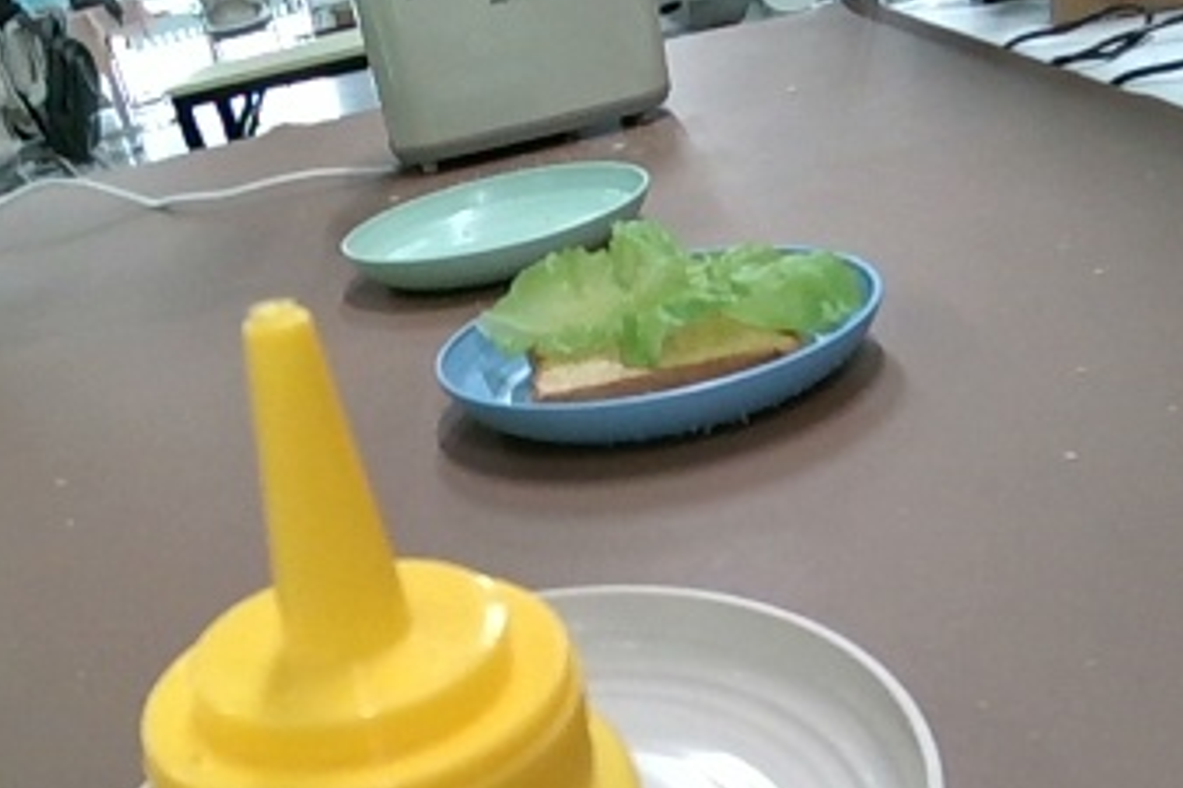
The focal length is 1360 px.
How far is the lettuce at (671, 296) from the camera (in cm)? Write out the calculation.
Real span ~ 15.1 cm
Edge pixels: (517, 280), (844, 316)
Span in pixels = sqrt((844 - 517)**2 + (316 - 280)**2) = 329 px
Depth = focal length * real span / span in pixels = 1360 * 15.1 / 329 = 62.4 cm
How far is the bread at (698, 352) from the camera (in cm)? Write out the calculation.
Real span ~ 11.0 cm
Edge pixels: (532, 386), (793, 334)
Span in pixels = sqrt((793 - 532)**2 + (386 - 334)**2) = 266 px
Depth = focal length * real span / span in pixels = 1360 * 11.0 / 266 = 56.2 cm
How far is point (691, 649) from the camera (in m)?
0.366
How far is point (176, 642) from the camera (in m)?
0.473
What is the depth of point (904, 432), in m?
0.502
